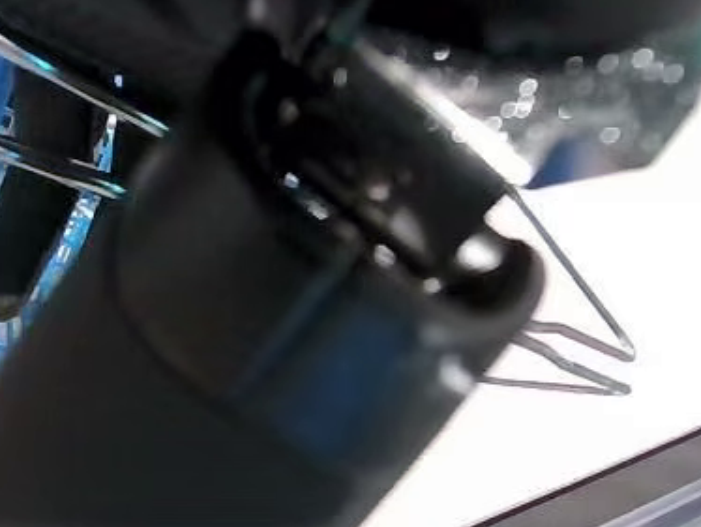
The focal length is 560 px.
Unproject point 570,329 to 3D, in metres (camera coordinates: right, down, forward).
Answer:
(0.296, 0.093, 0.817)

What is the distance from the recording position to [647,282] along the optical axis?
869mm

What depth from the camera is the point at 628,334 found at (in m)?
0.875

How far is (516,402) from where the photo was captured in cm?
79.9

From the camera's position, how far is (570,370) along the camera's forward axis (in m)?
0.834

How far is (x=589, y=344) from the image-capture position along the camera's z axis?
84.1 centimetres

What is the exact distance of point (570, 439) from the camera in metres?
0.863

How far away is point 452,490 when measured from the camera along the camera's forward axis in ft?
2.547

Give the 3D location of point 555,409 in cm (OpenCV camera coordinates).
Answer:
(28.7, 21.1, 83.6)

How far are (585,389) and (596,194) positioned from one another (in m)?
0.279

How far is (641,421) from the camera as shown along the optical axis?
93.0cm

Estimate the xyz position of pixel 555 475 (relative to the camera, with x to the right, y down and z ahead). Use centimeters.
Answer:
(29.9, 31.6, 86.4)

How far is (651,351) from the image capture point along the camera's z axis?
0.905 metres
